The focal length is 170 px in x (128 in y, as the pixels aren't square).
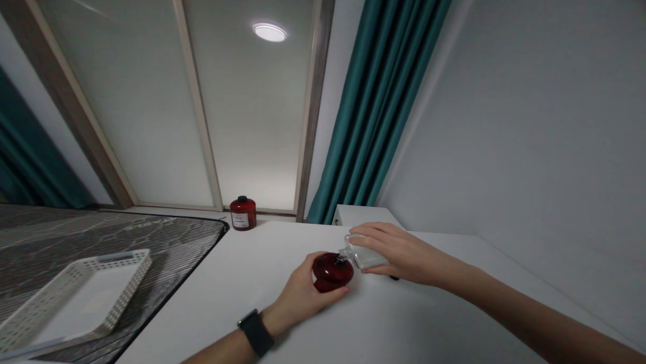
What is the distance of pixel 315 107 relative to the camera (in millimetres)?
1095

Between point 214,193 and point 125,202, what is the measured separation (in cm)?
124.9

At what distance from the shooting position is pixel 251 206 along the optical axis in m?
0.524

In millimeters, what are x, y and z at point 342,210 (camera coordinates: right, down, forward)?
(142, 284, 1245)

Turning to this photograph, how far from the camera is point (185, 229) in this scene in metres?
0.772

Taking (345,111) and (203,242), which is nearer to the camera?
(203,242)

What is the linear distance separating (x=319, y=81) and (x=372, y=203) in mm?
1203

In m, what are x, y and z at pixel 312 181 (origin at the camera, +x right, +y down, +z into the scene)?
(-0.091, 0.000, 1.408)

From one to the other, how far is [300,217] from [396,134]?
49.91 inches

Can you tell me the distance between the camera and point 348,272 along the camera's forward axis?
0.299 meters

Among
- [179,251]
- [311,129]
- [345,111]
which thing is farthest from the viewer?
[311,129]

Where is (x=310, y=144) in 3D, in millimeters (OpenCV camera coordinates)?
(-96, -365, 1224)

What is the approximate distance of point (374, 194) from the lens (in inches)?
53.64

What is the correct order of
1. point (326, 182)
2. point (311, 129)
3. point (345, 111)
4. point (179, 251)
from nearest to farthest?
point (179, 251) < point (345, 111) < point (311, 129) < point (326, 182)

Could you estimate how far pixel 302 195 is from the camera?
153.0 cm

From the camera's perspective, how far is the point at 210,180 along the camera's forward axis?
1575mm

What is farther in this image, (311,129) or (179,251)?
(311,129)

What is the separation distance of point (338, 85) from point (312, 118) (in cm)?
30.0

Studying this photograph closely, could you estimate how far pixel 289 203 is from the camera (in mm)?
1725

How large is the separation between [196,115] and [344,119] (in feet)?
3.589

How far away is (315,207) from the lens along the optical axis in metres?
1.481

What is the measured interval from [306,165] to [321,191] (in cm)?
31.0
